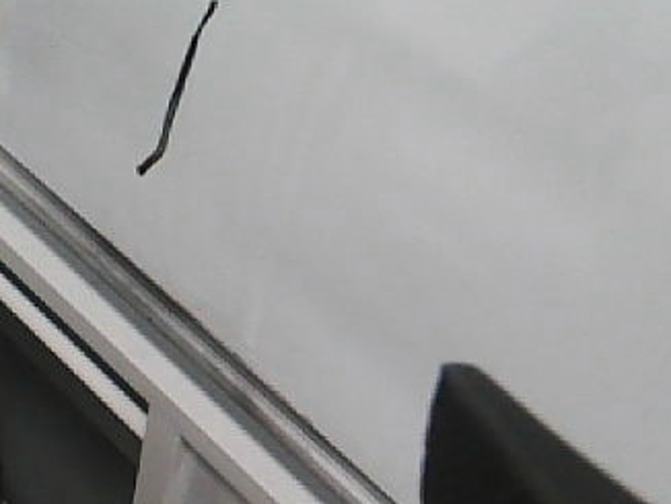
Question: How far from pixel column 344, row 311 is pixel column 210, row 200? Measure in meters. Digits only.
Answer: 0.059

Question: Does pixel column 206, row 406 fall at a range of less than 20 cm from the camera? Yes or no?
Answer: No

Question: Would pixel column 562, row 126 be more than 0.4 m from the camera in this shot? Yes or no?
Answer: No

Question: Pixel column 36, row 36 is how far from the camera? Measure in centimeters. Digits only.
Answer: 35.4

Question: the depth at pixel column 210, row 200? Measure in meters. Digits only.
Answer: 0.335

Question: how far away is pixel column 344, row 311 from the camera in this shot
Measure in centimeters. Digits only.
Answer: 32.0

